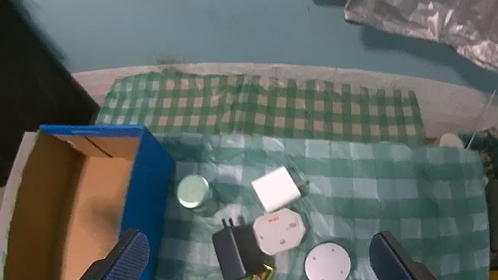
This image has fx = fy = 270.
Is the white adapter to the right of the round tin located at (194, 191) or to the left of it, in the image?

right

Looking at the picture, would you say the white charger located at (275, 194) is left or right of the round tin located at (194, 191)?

right

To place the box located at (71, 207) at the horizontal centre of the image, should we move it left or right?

right

